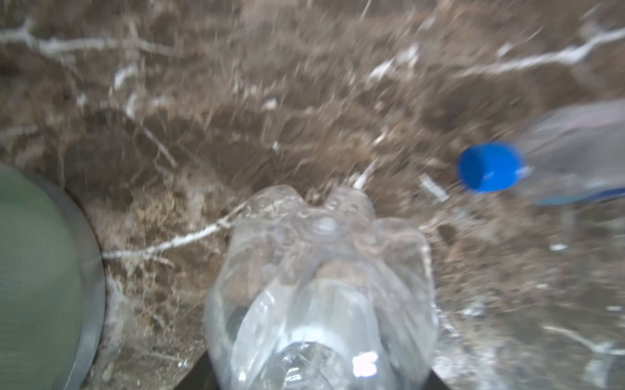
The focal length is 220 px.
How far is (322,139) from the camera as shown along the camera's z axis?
178mm

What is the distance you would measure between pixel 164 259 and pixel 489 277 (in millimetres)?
252

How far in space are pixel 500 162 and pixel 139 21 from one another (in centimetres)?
29.7

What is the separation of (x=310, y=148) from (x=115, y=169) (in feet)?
0.526

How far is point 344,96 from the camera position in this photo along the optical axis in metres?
0.181

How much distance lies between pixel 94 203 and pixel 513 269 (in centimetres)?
33.5

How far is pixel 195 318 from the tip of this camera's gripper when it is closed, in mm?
120

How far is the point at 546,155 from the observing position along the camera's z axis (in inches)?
5.21

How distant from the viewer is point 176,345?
166mm

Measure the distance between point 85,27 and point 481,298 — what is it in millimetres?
389

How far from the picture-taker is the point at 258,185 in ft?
0.577

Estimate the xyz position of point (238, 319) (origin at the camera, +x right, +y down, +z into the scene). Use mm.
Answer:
(-23, 38, 71)

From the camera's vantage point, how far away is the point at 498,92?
0.592 feet

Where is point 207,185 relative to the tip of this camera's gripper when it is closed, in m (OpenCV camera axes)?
(-0.081, -0.058, 0.082)

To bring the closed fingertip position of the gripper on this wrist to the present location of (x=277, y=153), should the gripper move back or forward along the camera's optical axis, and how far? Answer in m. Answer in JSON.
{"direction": "forward", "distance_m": 0.084}

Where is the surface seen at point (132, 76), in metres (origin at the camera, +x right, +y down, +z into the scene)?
(-0.151, -0.095, 0.185)

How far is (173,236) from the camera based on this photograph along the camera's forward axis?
173 mm

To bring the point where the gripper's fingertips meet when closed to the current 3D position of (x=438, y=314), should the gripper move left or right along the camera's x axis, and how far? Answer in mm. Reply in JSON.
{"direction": "right", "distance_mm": 99}

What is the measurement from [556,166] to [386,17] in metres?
0.161

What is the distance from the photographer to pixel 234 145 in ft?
0.586

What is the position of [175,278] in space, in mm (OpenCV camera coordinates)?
(-105, 61, 170)

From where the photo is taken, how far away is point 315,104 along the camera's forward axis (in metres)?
0.181
